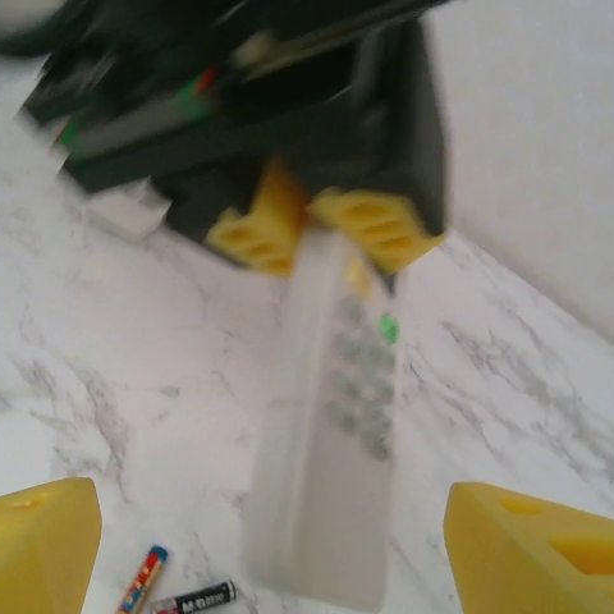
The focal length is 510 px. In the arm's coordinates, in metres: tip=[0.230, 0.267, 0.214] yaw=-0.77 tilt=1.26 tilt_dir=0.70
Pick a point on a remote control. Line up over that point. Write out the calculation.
Remote control: at (328, 421)
Where the gripper would land: (258, 526)
Offset right in the image ≈ 0.013 m
Offset up in the image ≈ 0.022 m
Image right, in the arm's axes = (cos(yaw), sin(yaw)) = (cos(-0.77), sin(-0.77)) = (0.718, -0.696)
Image up, in the arm's axes = (-sin(yaw), cos(yaw)) = (0.696, 0.718)
Move = offset right * image right + offset up * image up = 0.013 * (0.718, -0.696) + 0.022 * (0.696, 0.718) = (0.025, 0.007) m
Goal = tip + move = (0.230, 0.267) + (0.025, 0.007) = (0.255, 0.274) m
Distance to move = sqrt(0.025^2 + 0.007^2) = 0.026 m
Already lined up (within 0.02 m)? 0.026 >= 0.02, so no
